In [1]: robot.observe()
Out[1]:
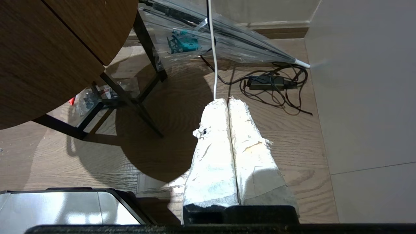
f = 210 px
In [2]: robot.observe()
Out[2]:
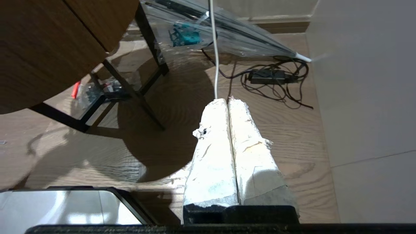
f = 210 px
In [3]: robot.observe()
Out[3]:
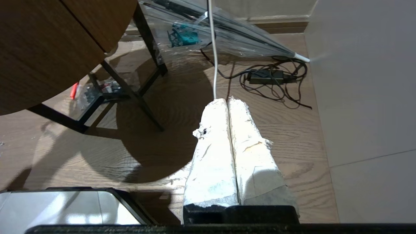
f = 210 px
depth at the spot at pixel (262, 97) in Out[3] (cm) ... 70
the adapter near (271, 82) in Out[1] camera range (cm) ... 71
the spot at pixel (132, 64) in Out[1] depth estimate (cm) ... 80
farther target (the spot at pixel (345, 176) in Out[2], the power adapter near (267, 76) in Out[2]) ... power adapter near (267, 76) in Out[2]
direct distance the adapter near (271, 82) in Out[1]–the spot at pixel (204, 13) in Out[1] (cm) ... 31
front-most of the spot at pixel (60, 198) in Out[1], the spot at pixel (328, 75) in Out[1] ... spot at pixel (60, 198) in Out[1]
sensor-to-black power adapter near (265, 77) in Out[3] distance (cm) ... 72
